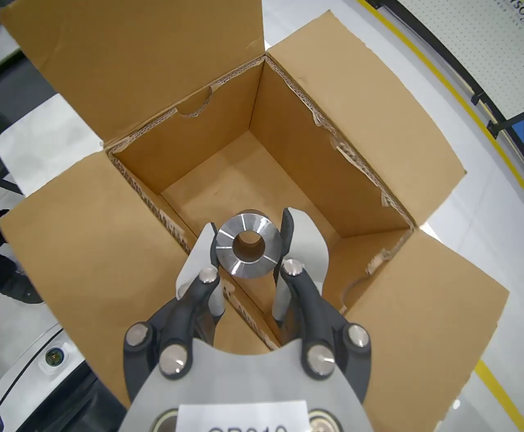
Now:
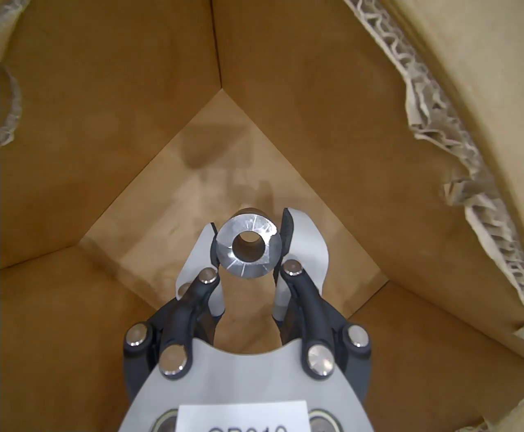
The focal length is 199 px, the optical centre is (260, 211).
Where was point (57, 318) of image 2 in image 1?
[163, 205]
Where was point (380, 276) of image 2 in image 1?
[335, 233]
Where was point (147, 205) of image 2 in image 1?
[201, 176]
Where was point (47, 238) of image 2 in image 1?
[157, 173]
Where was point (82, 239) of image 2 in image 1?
[159, 190]
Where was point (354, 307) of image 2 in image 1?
hidden
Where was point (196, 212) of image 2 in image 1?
[228, 183]
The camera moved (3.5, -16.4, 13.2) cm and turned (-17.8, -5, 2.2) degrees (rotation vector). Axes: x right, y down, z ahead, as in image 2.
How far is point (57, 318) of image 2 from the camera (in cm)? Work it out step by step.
Match in image 1: (163, 205)
Lens distortion: too large to triangulate
Depth ~ 13.1 cm
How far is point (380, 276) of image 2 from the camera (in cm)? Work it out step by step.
Match in image 1: (335, 233)
Lens distortion: small
Without the rotation = (335, 233) rotated by (17.8, 5, -2.2) degrees = (357, 167)
Disparity in y = 167 - 276 = -109 px
Pixels from centre = 167 - 211 = -44 px
Depth = (focal length * move down - pixels from centre * move ahead) / disparity = (199 * (-16.4) - (-44) * 13.2) / (-109) = (-3263.6 - (-580.8)) / (-109) = -2682.8 / (-109) = 24.6 cm
